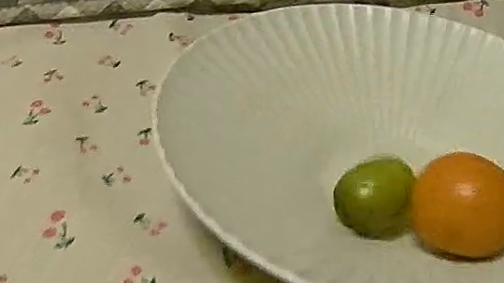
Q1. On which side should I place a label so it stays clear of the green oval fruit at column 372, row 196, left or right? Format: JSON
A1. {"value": "left"}

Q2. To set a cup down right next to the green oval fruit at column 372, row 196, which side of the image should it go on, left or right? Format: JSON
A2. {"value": "right"}

